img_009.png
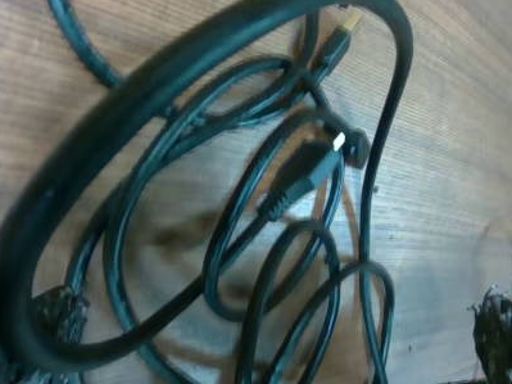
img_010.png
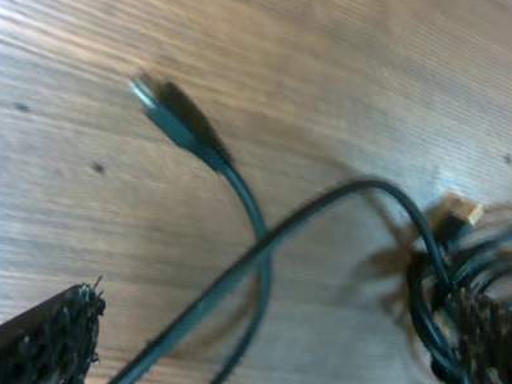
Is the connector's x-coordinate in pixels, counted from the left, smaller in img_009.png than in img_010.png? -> No.
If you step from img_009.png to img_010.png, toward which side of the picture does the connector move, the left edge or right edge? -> Left edge.
